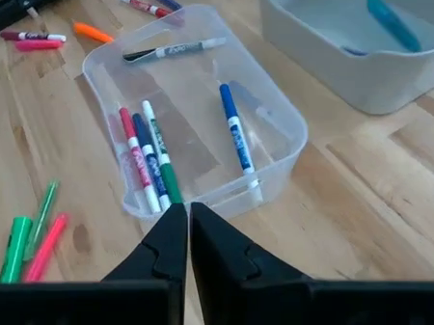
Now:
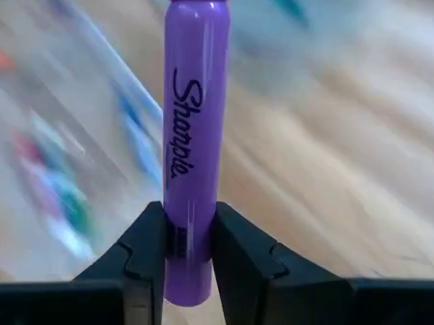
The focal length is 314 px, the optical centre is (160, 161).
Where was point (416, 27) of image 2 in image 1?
out of view
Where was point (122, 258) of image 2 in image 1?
on the gripper
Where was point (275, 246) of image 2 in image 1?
on the gripper
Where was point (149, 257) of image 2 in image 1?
on the gripper
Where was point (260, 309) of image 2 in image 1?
on the gripper
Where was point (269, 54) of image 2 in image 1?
hidden
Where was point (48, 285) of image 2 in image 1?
on the gripper
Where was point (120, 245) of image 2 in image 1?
on the gripper
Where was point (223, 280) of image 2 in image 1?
on the gripper
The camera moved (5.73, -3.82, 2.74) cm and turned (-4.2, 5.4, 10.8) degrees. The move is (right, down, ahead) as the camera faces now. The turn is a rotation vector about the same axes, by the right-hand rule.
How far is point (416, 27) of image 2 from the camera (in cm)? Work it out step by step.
In image 1: out of view, so can't triangulate
Depth ≈ 26.2 cm
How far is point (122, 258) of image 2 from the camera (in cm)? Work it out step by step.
In image 1: it moves with the camera, so can't triangulate
Depth ≈ 6.6 cm
